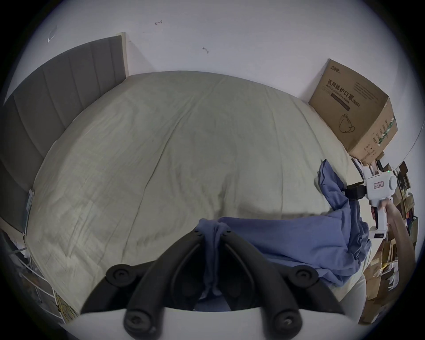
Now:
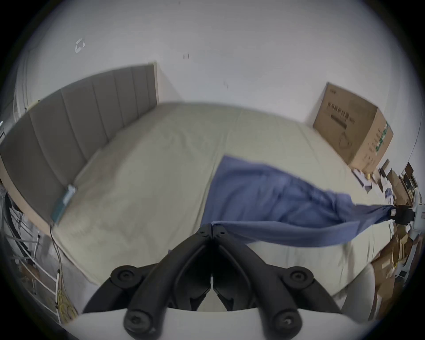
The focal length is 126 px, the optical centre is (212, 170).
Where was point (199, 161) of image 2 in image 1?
[146, 144]
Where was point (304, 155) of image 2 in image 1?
[302, 135]
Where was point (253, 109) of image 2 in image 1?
[239, 78]
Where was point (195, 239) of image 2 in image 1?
on the gripper
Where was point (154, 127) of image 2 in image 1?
[110, 104]
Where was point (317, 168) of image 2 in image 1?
[319, 154]
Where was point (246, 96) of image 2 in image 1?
[230, 63]
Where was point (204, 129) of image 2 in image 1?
[166, 99]
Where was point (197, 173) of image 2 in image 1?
[137, 164]
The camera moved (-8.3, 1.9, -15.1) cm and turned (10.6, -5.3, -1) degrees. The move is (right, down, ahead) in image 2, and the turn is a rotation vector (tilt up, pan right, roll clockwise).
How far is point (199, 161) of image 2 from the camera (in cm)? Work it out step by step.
Same point in image 1: (146, 144)
Lens distortion: too large to triangulate
Depth ≈ 43.2 cm
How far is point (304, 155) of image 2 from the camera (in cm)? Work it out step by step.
Same point in image 1: (302, 135)
Lens distortion: too large to triangulate
Depth ≈ 52.9 cm
